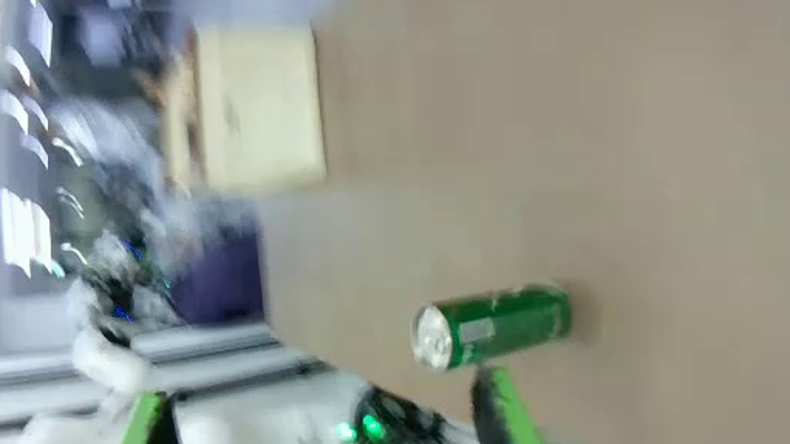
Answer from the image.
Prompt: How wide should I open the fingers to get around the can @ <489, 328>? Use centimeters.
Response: 4.7 centimeters

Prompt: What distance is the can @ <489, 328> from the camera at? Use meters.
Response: 0.397 meters

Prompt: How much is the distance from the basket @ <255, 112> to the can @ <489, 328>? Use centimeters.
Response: 56.5 centimeters

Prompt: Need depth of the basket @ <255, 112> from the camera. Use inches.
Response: 33.1 inches

